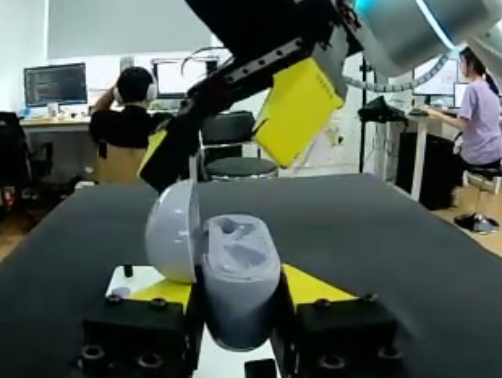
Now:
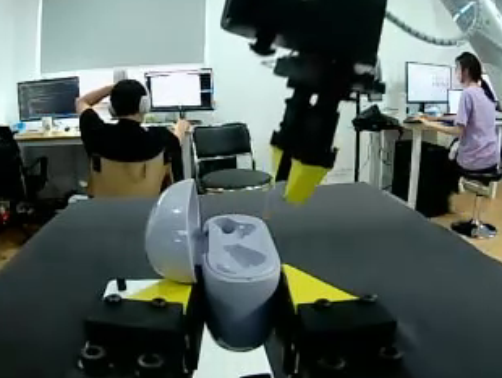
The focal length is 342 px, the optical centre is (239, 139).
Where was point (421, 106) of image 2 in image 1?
[427, 98]
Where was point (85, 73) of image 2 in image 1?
[91, 60]
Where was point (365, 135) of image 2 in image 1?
[370, 126]
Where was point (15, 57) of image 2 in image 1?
[22, 43]
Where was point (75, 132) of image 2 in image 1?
[81, 118]
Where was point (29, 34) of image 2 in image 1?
[36, 21]
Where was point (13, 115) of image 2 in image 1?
[19, 101]
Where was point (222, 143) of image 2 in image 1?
[228, 131]
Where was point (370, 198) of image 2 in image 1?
[373, 191]
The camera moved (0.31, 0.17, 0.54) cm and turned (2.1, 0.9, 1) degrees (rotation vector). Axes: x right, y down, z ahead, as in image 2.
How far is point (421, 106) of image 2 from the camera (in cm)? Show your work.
In image 1: (427, 98)
Lens distortion: too large to triangulate
Depth by eye ≈ 263.9 cm
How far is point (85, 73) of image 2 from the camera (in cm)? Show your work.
In image 1: (91, 60)
Lens distortion: too large to triangulate
Depth by eye ≈ 269.3 cm
